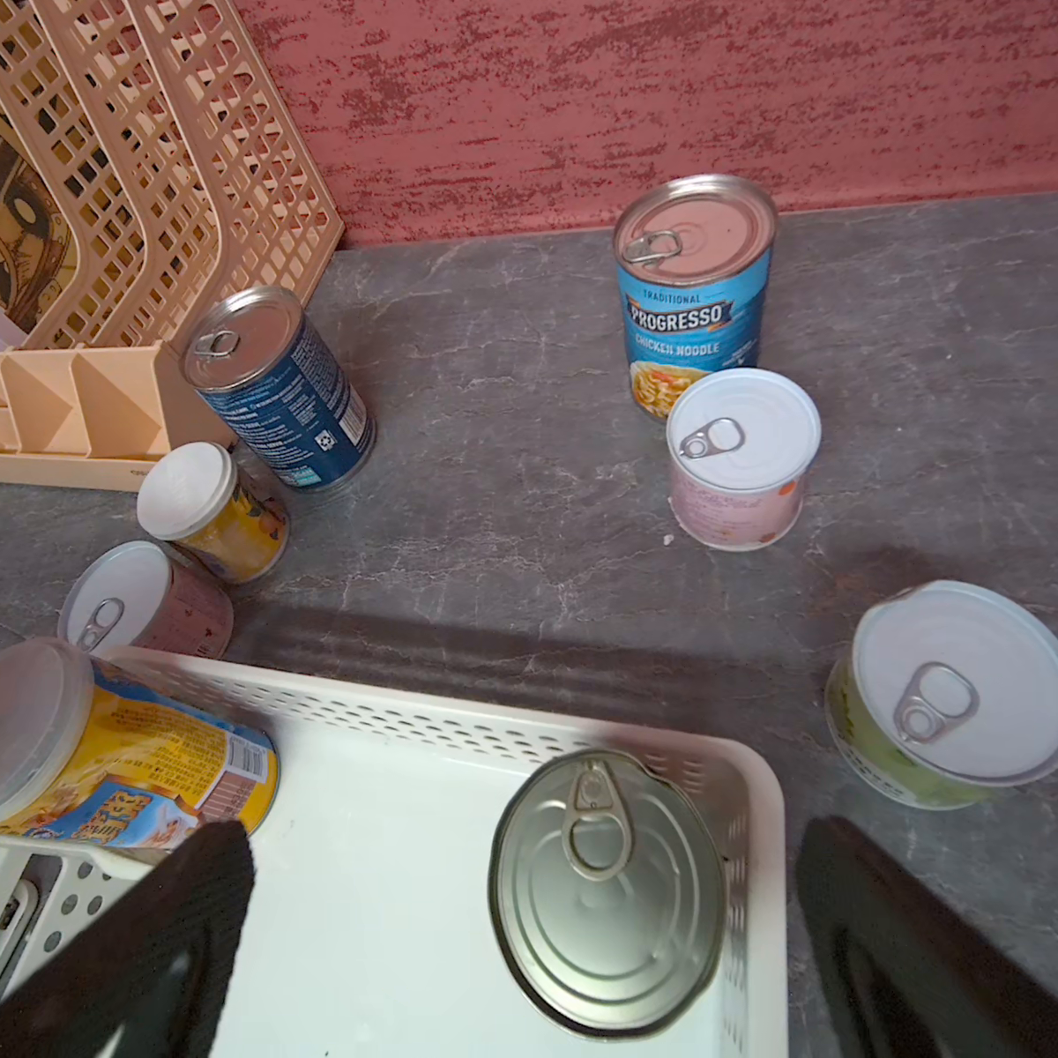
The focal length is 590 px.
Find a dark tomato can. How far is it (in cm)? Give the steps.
Pixel: (607, 890)
Edges: (491, 887), (726, 901)
Size in the image = √((726 − 491)² + (901 − 887)²) = 235 px
Real size ≈ 7.3 cm
Depth = focal length × real size ÷ size in the image = 590 × 7.3 ÷ 235 = 18.3 cm
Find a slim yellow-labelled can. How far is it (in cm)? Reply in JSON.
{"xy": [109, 743], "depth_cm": 24.0}
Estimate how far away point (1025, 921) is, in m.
0.237
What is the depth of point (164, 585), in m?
0.358
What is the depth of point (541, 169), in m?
0.524
